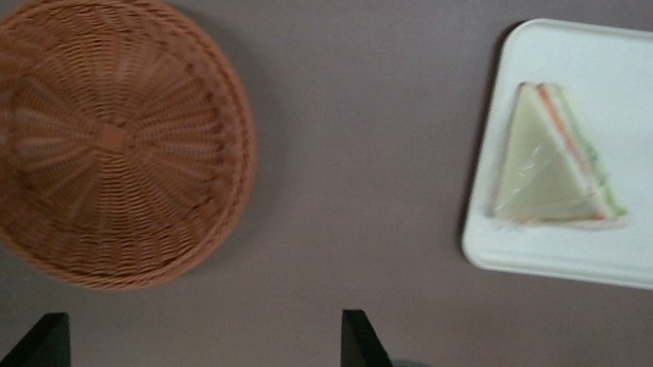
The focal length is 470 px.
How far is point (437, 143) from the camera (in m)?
0.493
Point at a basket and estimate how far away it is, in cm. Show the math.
Pixel: (104, 128)
Edges: (14, 11), (194, 266)
Span in pixels = √((194 - 14)² + (266 - 11)²) = 312 px
Real span ≈ 29.0 cm
Depth = focal length × real span / span in pixels = 470 × 29.0 / 312 = 43.7 cm
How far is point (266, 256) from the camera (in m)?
0.516
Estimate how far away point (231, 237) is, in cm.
51.3
